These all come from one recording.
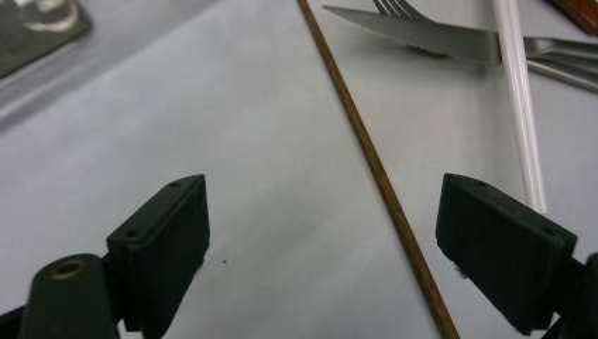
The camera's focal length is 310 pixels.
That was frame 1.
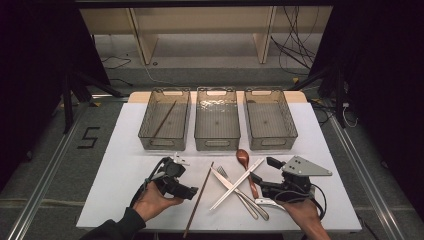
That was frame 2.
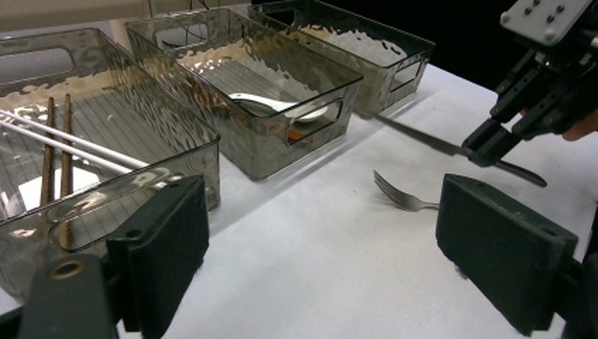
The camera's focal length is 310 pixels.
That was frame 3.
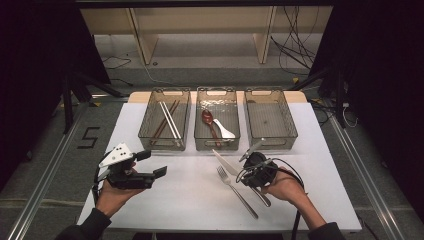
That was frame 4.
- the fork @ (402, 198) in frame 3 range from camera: 31 centimeters
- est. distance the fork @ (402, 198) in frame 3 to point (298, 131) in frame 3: 14 centimeters
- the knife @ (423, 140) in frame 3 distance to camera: 40 centimeters
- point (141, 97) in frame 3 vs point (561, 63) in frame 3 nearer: Point (561, 63) in frame 3
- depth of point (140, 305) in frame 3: 7 centimeters
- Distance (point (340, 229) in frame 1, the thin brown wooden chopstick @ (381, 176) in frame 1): 3 centimeters
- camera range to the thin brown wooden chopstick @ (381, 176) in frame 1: 16 centimeters
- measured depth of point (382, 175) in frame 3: 34 centimeters
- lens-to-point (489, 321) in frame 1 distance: 14 centimeters
